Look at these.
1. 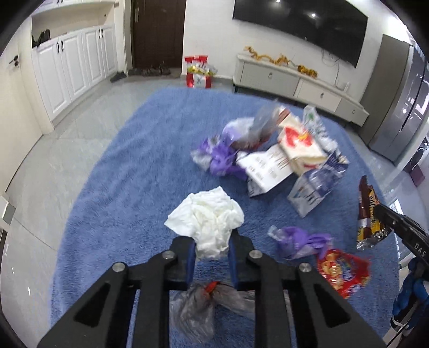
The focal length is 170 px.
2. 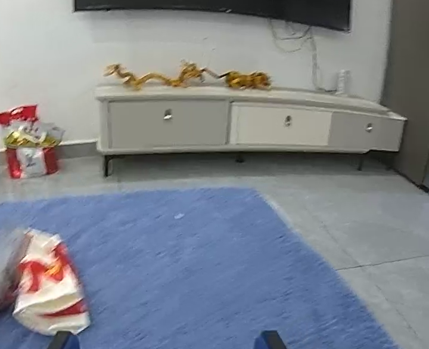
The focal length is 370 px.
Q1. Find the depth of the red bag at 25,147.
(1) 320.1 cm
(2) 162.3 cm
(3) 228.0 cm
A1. 2

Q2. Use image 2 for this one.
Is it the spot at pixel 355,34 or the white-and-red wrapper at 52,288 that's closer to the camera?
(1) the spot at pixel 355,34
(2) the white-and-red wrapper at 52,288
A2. 2

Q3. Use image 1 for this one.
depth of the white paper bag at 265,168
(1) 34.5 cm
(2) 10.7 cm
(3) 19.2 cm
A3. 3

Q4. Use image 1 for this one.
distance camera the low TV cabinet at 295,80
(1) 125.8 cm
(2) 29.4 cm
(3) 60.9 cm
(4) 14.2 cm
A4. 1

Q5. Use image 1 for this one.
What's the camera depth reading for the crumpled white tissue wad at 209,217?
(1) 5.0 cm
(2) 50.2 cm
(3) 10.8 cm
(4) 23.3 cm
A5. 3

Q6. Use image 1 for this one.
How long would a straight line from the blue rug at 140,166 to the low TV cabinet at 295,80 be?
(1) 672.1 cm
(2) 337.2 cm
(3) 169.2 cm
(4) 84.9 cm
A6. 3

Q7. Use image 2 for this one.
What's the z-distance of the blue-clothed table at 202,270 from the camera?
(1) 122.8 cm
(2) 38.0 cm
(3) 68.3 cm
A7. 2

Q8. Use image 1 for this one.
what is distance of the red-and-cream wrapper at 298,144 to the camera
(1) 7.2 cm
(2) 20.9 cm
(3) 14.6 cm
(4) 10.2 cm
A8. 2

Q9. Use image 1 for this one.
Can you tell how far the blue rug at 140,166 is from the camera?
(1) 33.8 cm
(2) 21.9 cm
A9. 2

